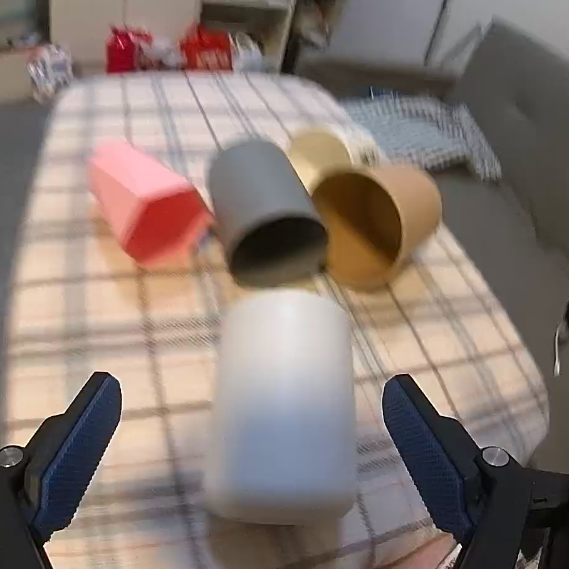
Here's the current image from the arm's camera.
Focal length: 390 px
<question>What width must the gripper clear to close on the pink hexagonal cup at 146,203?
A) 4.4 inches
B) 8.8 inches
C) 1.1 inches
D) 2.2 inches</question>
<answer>D) 2.2 inches</answer>
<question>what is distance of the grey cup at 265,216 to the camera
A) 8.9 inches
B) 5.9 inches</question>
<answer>A) 8.9 inches</answer>
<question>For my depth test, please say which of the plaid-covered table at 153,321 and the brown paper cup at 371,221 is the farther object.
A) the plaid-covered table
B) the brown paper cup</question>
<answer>B) the brown paper cup</answer>
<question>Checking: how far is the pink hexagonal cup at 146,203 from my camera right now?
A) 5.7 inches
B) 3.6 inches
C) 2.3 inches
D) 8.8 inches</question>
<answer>D) 8.8 inches</answer>
